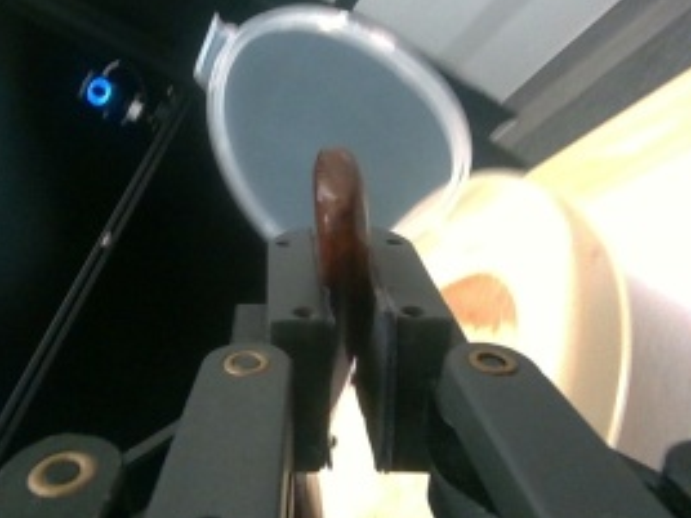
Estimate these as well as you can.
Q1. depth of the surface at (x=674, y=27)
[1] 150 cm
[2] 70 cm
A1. 1

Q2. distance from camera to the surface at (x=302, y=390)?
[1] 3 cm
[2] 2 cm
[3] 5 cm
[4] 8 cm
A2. 4

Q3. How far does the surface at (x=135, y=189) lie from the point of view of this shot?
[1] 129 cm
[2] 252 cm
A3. 1

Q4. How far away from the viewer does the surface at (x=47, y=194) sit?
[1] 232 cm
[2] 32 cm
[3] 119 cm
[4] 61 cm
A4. 3

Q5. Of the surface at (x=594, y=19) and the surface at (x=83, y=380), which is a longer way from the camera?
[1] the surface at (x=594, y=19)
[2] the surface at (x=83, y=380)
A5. 1

